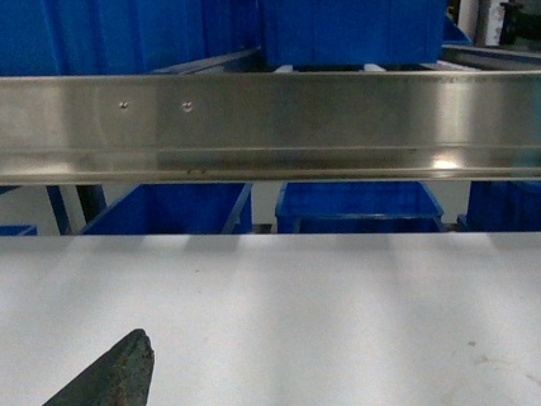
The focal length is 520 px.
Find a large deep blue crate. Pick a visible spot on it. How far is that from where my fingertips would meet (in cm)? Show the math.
Where the fingertips would meet: at (368, 349), depth ≈ 10.0 cm
Large deep blue crate: at (330, 12), depth ≈ 90.7 cm
Ahead = object depth − fingertip depth = 90.7 − 10.0 = 80.7 cm
Right of the fingertips ≈ 0.2 cm
Down from the fingertips ≈ -41.5 cm
Straight-line distance = √(ahead² + right² + down²) = √(80.7² + 0.2² + (-41.5)²) = 90.7 cm
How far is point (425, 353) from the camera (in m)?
0.406
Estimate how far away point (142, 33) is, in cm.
55.6
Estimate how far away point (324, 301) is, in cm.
46.5
